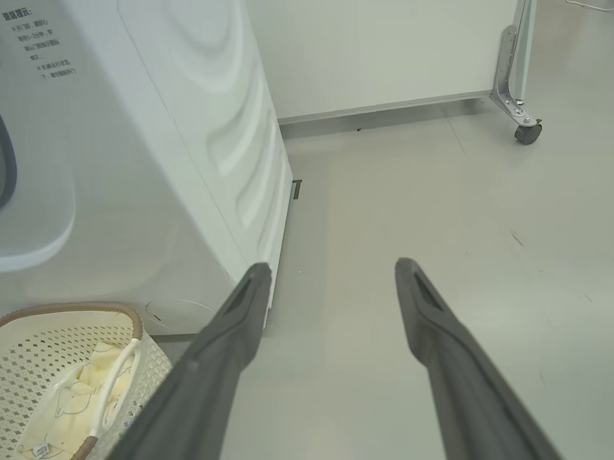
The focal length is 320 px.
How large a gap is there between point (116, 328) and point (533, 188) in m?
0.823

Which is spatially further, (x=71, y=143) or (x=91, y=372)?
(x=91, y=372)

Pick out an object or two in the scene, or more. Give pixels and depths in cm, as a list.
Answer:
- washing machine (149, 160): 28.9 cm

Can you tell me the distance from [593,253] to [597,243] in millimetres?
28

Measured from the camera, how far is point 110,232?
364mm

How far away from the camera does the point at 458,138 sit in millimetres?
833

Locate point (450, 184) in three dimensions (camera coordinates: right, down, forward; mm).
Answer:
(331, -105, 711)

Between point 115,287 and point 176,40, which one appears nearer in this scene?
point 176,40

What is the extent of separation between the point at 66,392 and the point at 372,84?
902mm

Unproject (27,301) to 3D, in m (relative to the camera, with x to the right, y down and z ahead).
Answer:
(-0.414, 0.107, 0.497)

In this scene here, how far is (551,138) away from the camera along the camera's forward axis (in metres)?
0.755

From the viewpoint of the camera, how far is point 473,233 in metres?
0.597

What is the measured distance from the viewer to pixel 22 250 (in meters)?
0.429

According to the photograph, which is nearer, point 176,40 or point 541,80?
point 176,40

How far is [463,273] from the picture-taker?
1.774ft

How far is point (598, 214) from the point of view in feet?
1.840

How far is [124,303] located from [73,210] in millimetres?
185

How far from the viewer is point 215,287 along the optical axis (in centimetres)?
43.4
